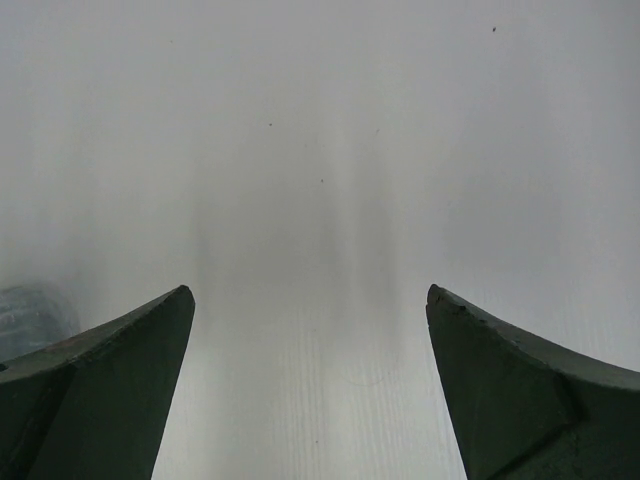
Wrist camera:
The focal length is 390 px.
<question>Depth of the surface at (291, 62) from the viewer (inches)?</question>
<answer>around 13.2 in</answer>
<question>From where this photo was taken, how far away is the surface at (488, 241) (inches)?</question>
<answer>around 11.4 in</answer>
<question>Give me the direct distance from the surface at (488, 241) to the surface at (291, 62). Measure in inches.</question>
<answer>around 8.6 in</answer>
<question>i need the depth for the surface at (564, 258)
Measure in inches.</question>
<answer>around 11.1 in</answer>
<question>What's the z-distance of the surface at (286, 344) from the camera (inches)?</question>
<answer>around 11.9 in</answer>
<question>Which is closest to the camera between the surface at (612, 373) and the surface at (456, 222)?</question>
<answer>the surface at (612, 373)</answer>
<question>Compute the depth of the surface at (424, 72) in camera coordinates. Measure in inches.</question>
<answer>around 12.4 in</answer>
